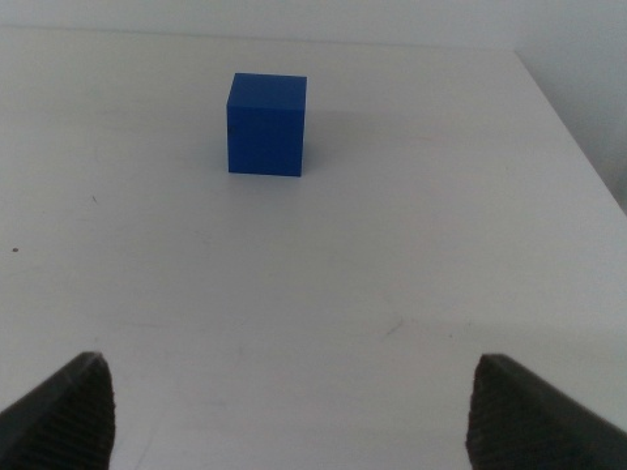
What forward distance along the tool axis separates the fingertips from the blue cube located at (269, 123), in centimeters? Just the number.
29
